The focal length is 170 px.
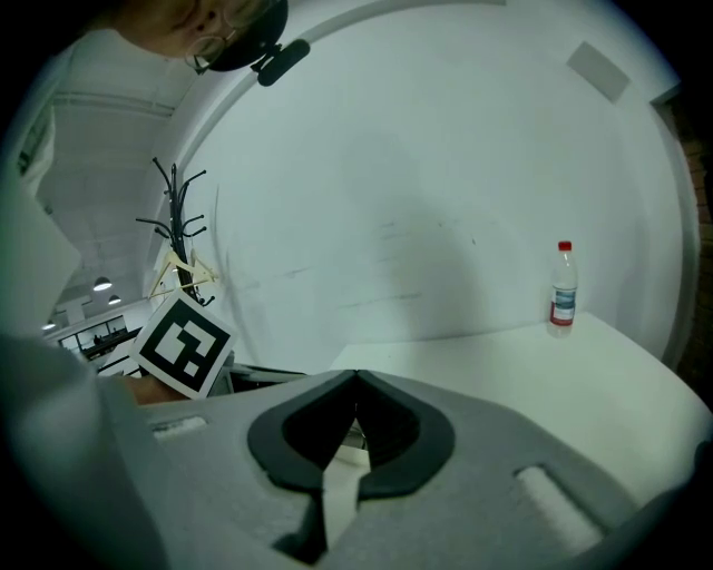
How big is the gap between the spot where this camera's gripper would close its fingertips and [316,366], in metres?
0.68

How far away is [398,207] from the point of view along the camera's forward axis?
44.0 cm

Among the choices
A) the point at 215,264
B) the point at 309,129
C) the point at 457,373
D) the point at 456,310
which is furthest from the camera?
the point at 215,264

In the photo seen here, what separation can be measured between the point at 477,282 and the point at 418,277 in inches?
6.46

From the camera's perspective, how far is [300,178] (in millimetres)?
527

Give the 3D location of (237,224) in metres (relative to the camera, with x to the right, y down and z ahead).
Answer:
(-0.581, -0.283, 0.695)

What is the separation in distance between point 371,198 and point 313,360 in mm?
660

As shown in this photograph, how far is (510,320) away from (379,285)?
40.3 centimetres

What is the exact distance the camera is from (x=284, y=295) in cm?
65.8

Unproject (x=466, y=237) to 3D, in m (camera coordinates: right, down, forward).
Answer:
(0.286, -0.119, 0.392)

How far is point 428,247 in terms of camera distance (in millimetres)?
434

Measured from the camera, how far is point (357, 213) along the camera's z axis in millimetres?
485

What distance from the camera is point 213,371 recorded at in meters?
0.10

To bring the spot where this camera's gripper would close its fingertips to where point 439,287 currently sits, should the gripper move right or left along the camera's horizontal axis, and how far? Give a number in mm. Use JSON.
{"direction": "right", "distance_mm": 235}

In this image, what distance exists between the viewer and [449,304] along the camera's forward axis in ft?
1.44

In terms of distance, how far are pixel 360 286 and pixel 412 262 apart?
177 mm

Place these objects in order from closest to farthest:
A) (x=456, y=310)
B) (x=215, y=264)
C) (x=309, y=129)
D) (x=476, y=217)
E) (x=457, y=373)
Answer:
(x=457, y=373)
(x=476, y=217)
(x=456, y=310)
(x=309, y=129)
(x=215, y=264)

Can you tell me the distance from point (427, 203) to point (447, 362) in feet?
1.35

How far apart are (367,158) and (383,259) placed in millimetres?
312

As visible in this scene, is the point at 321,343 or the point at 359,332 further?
the point at 321,343

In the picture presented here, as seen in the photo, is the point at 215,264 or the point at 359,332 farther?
the point at 215,264

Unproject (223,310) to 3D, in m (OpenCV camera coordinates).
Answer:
(-0.861, 0.176, 0.909)

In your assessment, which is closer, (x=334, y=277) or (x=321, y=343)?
(x=334, y=277)

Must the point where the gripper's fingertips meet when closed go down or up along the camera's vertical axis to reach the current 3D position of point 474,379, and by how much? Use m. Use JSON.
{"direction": "down", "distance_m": 0.148}

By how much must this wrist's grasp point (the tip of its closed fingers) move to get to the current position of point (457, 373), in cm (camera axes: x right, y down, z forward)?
(22.7, 14.8, 20.8)

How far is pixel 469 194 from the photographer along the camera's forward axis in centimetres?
36.5

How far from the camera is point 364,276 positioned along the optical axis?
0.52 metres
